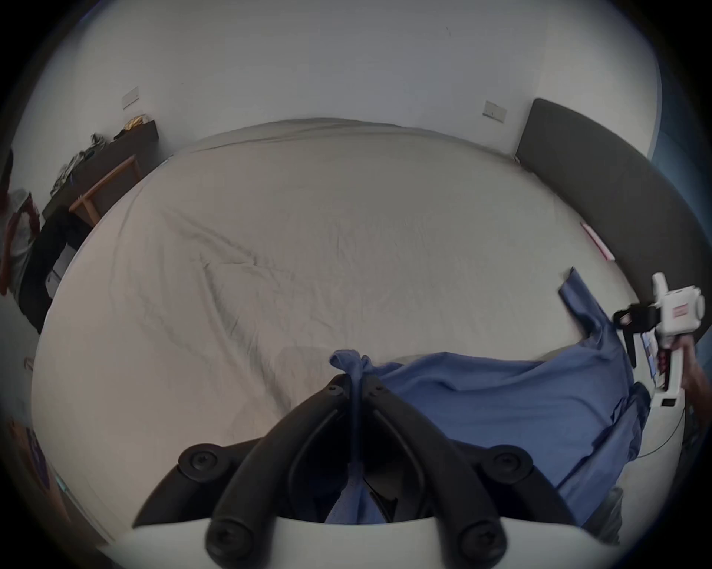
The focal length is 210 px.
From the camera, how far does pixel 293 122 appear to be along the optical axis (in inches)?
30.53

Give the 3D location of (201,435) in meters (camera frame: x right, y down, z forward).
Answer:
(-0.144, 0.140, 0.128)

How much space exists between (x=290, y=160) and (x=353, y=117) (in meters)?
0.666

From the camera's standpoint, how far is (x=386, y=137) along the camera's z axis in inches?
26.57

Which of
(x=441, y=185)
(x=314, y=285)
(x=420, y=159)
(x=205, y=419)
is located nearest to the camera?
(x=205, y=419)

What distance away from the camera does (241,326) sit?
20.1cm

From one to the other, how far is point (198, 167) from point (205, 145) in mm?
346

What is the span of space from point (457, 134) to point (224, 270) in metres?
1.311

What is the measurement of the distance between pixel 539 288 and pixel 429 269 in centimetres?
21.6

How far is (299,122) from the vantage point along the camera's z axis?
77.6 cm

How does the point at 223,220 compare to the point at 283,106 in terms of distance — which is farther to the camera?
the point at 283,106

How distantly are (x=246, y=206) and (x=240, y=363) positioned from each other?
0.927 feet

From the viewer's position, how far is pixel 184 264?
0.804 feet

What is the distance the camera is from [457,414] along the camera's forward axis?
0.155 meters

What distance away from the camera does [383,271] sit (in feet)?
0.861

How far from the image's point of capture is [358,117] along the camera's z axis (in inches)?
33.53

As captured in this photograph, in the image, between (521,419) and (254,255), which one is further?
(254,255)

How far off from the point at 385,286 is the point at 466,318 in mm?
106

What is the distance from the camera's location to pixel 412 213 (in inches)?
13.74

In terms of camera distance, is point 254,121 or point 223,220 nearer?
point 223,220

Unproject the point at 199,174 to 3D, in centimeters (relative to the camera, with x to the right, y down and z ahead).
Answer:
(-45.6, -32.3, 44.4)

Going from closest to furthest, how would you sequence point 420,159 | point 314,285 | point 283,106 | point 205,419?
point 205,419 → point 314,285 → point 420,159 → point 283,106

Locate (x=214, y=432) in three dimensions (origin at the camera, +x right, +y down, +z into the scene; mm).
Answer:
(-131, 135, 133)
